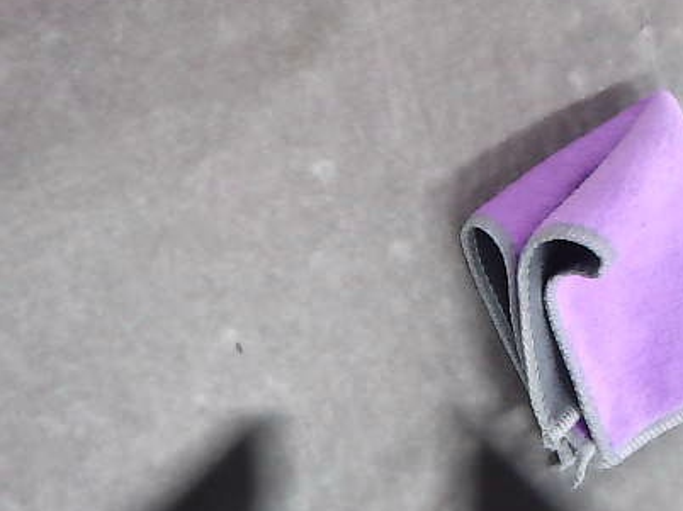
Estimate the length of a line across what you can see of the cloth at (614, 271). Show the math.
Physical size ≈ 13.8 cm
Edge pixels: (561, 149), (680, 422)
Size in the image = √((680 − 561)² + (422 − 149)²) = 298 px
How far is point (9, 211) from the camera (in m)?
0.236
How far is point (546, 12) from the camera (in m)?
0.329
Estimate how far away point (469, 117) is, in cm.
31.2
